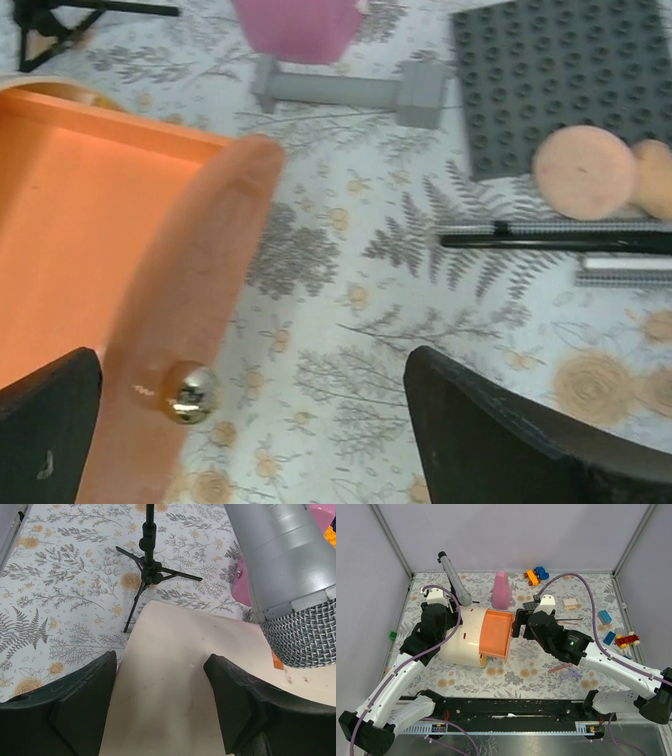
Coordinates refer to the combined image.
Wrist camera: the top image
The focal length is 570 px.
Prompt: how far is the hand from the grey plate at (569,68) at the finger tips
Response: 0.349 meters

